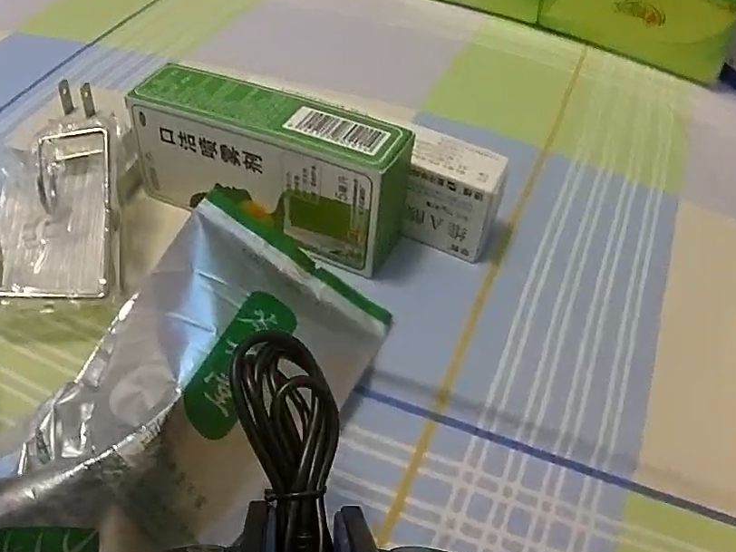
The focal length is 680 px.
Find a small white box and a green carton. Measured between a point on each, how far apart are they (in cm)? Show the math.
Small white box: at (458, 179), depth ≈ 25.0 cm
Green carton: at (629, 4), depth ≈ 36.0 cm
Gap across the image ≈ 22.2 cm
Depth gap = 36.0 − 25.0 = 11.0 cm
Distance = √(gap across the image² + depth gap²) = √(22.2² + 11.0²) = 24.8 cm
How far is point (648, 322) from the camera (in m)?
0.26
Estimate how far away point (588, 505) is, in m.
0.21
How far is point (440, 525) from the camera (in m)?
0.21
